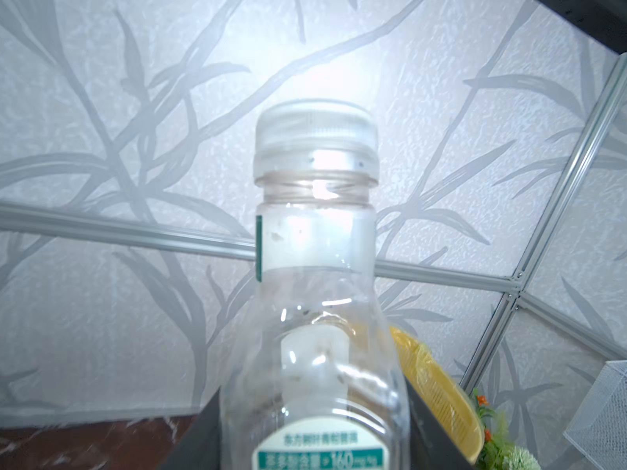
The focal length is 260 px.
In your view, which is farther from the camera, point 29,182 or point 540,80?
point 540,80

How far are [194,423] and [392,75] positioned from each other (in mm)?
559

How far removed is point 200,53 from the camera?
16.00 inches

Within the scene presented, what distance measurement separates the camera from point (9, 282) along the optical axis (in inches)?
17.35

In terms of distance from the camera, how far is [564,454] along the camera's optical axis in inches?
24.39

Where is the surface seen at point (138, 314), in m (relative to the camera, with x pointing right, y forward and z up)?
(-0.339, 0.517, -0.144)

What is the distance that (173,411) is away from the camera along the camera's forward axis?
582 millimetres

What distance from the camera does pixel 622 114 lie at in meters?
0.601

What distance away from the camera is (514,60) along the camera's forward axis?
1.762 ft

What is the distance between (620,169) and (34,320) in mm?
1232

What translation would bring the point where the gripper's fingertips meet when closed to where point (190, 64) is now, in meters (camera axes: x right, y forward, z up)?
(-0.190, 0.314, 0.297)

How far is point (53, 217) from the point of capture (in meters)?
0.415

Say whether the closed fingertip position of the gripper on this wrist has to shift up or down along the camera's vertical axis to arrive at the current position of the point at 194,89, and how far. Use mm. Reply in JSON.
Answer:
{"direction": "up", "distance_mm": 266}

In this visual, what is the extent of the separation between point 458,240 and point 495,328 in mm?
328

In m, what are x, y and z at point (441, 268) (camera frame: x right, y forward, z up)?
(0.334, 0.683, -0.081)

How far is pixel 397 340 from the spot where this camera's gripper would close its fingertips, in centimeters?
48.4

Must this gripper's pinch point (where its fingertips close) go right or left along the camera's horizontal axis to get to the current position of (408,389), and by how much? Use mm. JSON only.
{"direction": "right", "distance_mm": 28}

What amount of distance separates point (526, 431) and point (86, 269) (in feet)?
3.547

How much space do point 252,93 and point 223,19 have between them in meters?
0.100

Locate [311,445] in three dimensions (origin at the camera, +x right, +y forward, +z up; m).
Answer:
(0.000, 0.058, -0.044)

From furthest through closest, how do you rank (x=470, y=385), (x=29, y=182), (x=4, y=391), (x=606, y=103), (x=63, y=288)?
(x=470, y=385)
(x=606, y=103)
(x=4, y=391)
(x=63, y=288)
(x=29, y=182)

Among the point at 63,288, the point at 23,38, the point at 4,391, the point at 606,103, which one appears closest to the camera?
the point at 23,38

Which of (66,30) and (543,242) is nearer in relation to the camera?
(66,30)

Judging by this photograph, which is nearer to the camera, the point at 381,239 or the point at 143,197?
the point at 143,197

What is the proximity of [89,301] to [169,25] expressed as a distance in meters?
0.456

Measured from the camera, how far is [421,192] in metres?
0.592

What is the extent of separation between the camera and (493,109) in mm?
564
